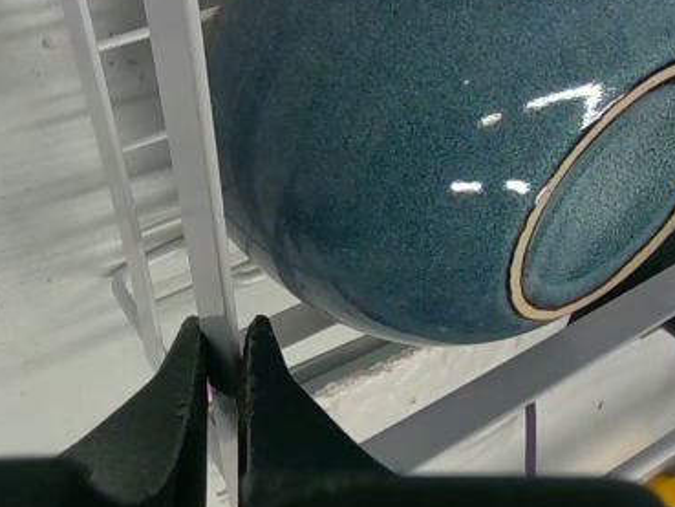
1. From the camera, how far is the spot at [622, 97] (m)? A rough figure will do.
Estimated at 0.13 m.
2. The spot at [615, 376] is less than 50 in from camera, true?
yep
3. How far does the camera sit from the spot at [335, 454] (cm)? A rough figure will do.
Around 9 cm.
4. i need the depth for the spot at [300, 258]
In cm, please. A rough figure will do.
15 cm.
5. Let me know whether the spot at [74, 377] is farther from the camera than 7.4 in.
yep
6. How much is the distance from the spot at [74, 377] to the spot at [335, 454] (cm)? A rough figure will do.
About 19 cm apart.
